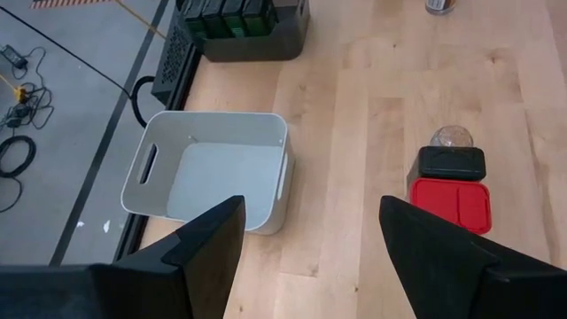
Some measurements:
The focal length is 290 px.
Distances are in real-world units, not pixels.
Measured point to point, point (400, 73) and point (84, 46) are 250.0cm apart.
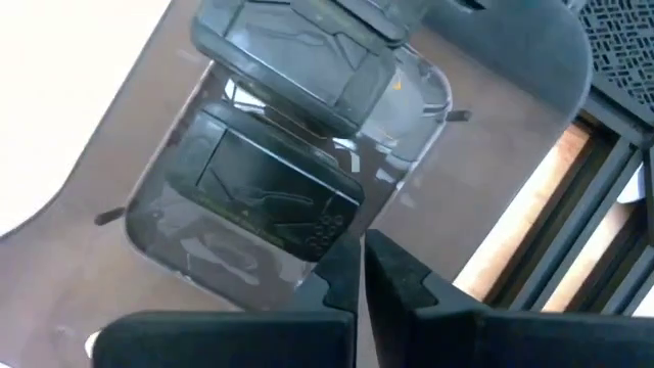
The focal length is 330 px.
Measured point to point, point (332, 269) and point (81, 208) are 17.2cm apart.
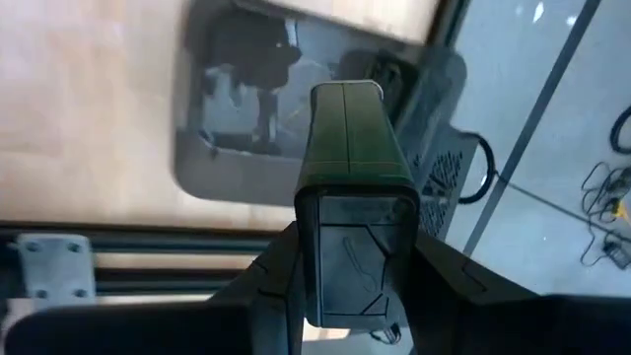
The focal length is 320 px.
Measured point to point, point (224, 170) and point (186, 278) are 12.8cm apart.
